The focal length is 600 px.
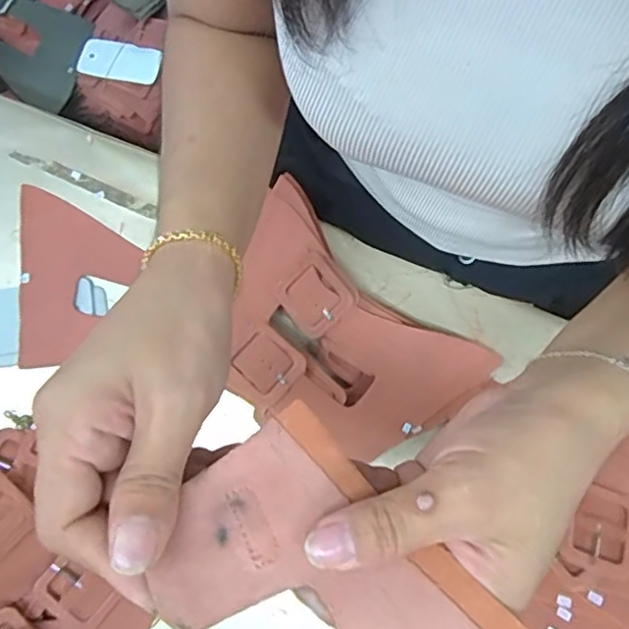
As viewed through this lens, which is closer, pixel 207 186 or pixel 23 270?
pixel 207 186

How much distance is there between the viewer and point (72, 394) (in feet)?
0.69

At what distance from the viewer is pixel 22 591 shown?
439mm

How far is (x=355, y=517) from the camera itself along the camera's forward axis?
220 millimetres

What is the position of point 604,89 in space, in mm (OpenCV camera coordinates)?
(105, -81, 207)

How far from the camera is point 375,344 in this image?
1.439 feet

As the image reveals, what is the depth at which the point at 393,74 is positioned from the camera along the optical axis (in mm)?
237

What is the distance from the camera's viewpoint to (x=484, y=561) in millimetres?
216

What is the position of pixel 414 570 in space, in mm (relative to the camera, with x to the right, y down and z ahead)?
(35, 88, 220)

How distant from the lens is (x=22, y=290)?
1.601ft

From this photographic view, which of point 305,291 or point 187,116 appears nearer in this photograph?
point 187,116

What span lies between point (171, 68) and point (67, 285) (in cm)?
22.2

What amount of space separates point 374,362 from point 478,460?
227 millimetres

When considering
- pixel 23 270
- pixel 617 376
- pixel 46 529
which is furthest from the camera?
pixel 23 270

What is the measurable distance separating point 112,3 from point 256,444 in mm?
736

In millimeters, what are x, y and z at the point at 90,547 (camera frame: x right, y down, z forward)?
(-73, 75, 208)

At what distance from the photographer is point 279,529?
0.737 ft

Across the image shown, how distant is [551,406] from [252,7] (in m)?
0.26

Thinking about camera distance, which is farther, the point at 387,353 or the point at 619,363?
the point at 387,353

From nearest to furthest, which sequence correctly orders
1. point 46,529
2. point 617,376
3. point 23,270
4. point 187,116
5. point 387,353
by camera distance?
point 46,529 < point 617,376 < point 187,116 < point 387,353 < point 23,270

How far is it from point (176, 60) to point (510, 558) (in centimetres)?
30.0

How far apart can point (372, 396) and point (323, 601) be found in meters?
0.23

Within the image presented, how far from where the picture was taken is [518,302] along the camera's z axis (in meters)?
0.47
